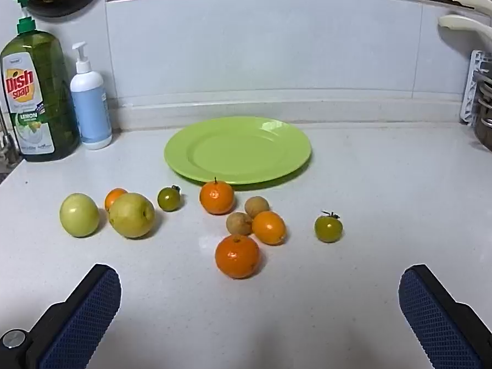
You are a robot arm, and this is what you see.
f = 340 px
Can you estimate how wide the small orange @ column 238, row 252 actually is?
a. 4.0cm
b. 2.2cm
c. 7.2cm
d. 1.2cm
a.
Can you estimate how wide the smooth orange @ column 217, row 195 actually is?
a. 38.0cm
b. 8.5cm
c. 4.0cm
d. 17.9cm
c.
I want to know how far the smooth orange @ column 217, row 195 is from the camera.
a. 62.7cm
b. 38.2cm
b.
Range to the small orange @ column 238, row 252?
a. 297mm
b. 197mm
a.
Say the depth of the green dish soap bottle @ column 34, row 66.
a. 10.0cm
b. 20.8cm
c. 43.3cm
c.
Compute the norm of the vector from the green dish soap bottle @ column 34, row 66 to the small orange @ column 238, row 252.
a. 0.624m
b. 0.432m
b.
